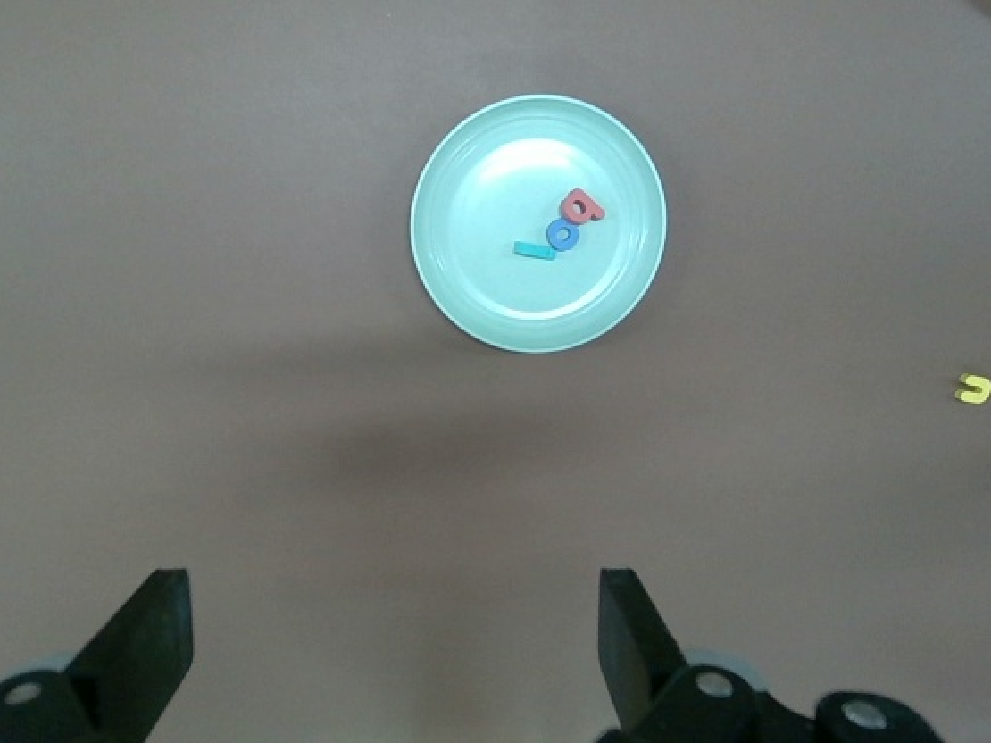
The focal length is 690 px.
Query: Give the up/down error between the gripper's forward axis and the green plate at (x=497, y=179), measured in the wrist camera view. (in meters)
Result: 0.140 m up.
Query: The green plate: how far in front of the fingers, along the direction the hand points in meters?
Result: 0.395 m.
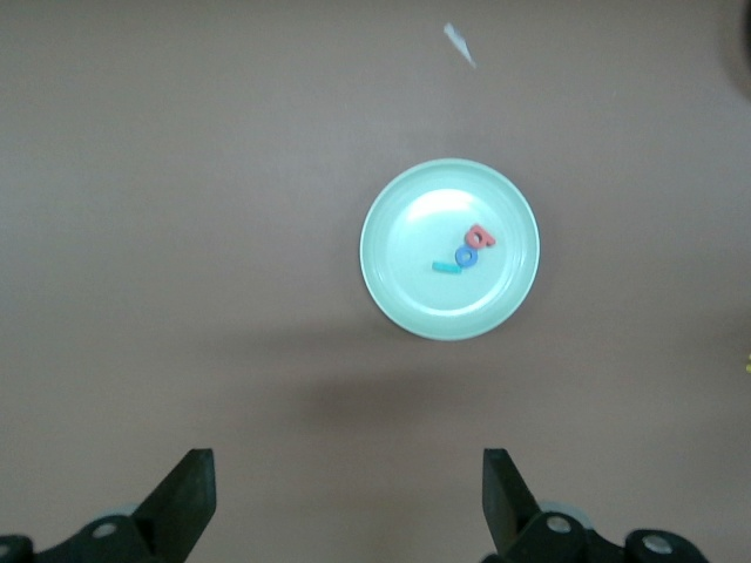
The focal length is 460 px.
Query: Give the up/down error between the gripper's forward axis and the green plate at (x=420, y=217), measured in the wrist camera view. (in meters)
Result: 0.109 m up.
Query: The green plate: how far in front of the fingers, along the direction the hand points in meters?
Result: 0.361 m.
